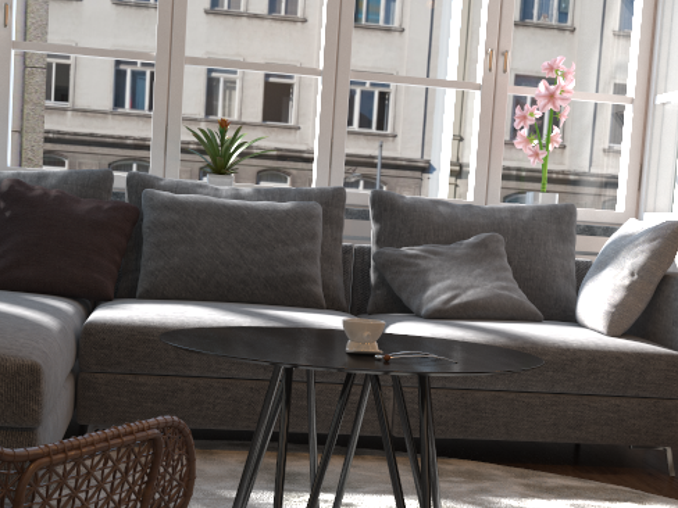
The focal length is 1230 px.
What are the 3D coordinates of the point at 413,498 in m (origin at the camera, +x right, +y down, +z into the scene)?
(0.20, 0.67, 3.30)

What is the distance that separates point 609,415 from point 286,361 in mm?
1825

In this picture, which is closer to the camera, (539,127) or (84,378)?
(84,378)

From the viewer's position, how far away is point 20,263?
4.21 m

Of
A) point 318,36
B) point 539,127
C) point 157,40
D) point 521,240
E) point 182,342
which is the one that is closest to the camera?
point 182,342

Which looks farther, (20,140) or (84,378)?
(20,140)

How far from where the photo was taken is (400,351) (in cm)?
267

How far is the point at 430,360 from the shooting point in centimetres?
253

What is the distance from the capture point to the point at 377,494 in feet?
10.9

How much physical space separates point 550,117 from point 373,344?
284 cm

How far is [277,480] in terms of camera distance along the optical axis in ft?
8.40

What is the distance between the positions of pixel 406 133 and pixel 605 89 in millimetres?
9558

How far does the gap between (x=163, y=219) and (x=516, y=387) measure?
1.40 meters

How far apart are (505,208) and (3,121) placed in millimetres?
2047

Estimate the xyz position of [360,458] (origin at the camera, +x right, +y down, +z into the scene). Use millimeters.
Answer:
(67, 644, 3825)

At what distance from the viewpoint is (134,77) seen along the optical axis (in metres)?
60.2

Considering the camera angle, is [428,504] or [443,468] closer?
[428,504]

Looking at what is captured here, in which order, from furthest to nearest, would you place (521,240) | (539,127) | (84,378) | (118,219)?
(539,127)
(521,240)
(118,219)
(84,378)

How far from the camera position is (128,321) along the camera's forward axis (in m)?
3.68

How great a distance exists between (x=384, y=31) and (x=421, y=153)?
595 centimetres

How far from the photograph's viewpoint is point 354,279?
4.72 meters

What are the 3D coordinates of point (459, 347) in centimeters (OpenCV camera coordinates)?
(28, 22, 285)

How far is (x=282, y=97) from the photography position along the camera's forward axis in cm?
5930
